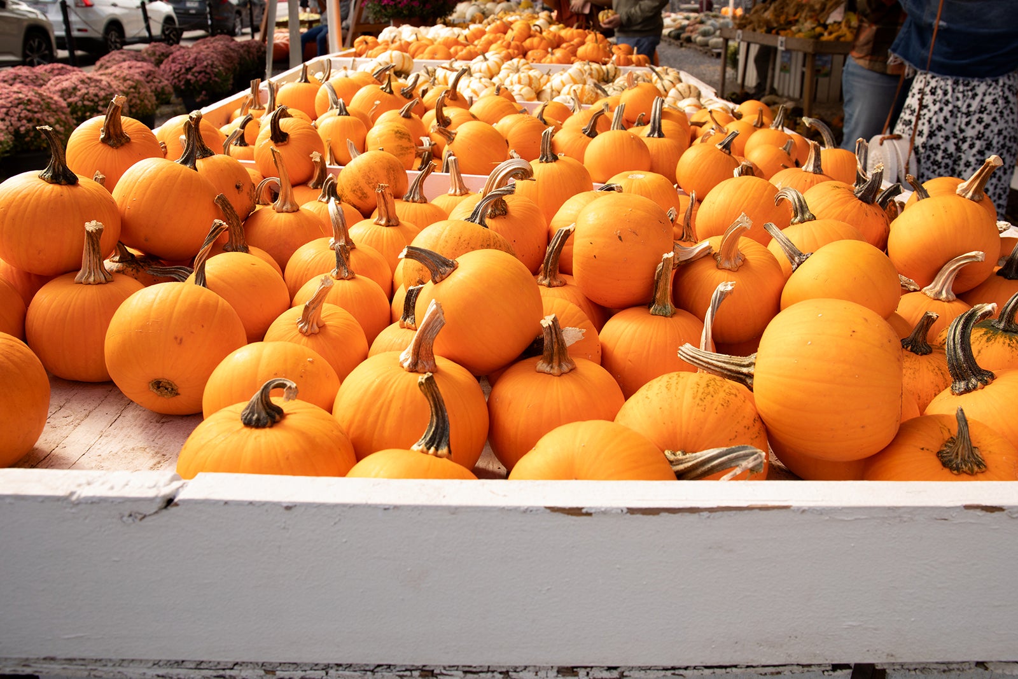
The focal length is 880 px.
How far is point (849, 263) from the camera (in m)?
2.001
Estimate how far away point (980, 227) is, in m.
2.168
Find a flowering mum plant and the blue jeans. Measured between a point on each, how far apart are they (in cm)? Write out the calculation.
Flowering mum plant: at (83, 93), depth ≈ 491.9 cm
Blue jeans: at (868, 102), depth ≈ 427.8 cm
Offset across the image ≈ 413.4 cm
Depth offset = 491.9 - 427.8 = 64.1 cm
Distance = √(offset across the image² + depth offset²) = √(413.4² + 64.1²) = 418.3 cm
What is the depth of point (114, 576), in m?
1.611
